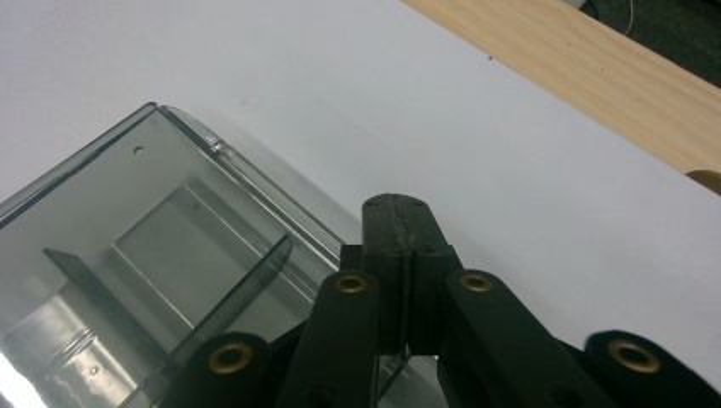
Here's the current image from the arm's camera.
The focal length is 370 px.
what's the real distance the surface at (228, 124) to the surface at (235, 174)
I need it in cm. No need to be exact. 3 centimetres
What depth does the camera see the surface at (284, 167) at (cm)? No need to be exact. 17 centimetres
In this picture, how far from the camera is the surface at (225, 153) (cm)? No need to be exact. 17 centimetres
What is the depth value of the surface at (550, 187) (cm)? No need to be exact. 17 centimetres
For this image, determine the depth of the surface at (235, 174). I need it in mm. 170 millimetres
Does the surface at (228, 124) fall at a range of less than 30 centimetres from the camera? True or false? True
